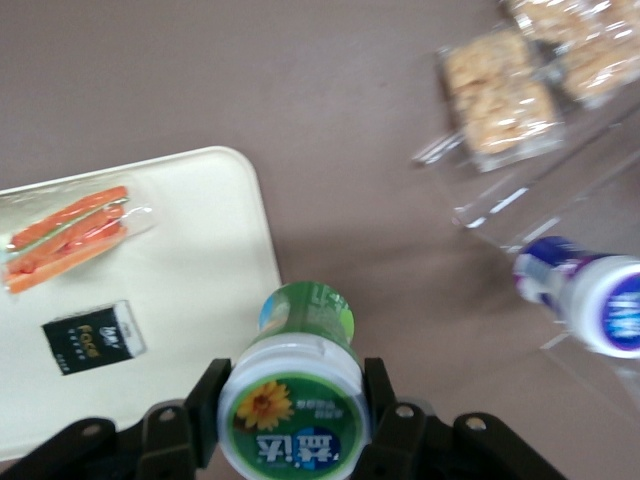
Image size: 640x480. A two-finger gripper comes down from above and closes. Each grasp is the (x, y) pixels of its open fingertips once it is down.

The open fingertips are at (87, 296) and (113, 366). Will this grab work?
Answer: Yes

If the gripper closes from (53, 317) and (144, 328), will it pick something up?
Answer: Yes

